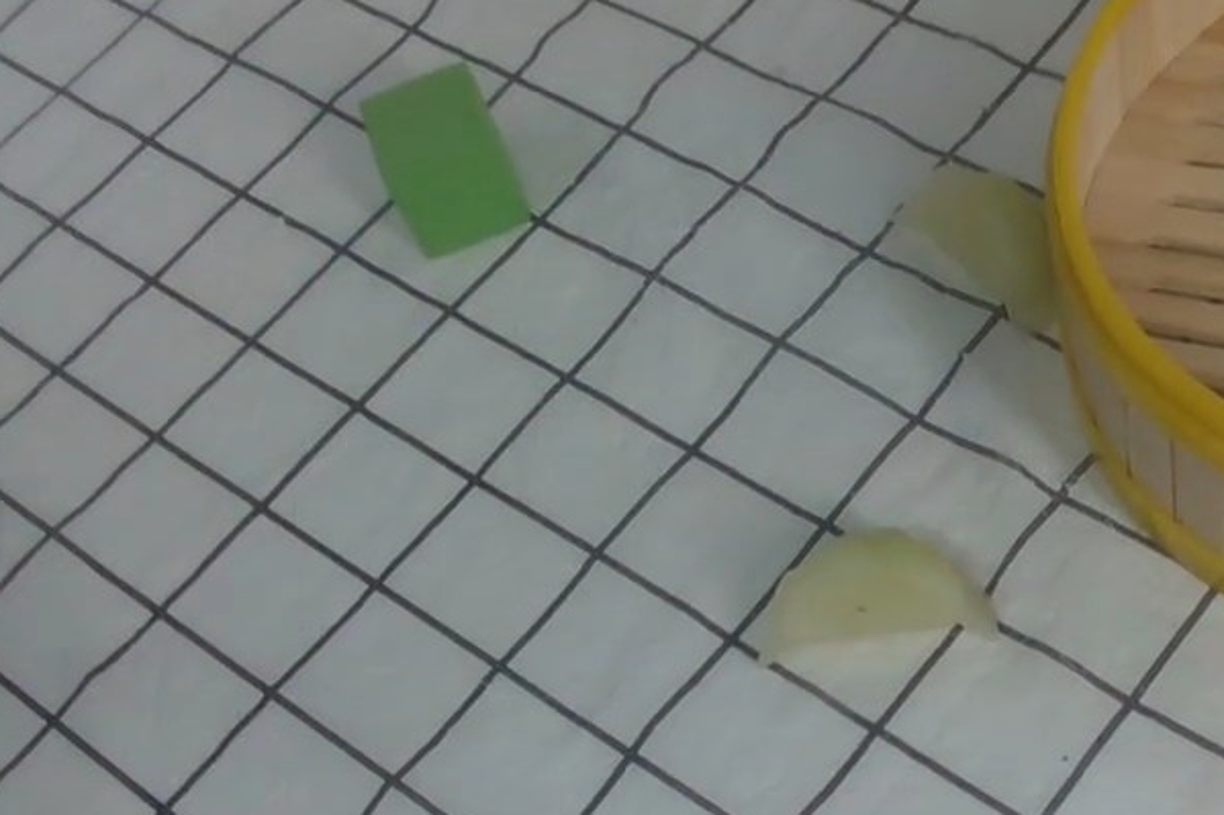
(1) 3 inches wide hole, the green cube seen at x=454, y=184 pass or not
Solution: yes
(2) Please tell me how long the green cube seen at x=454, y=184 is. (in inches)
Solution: 2.0
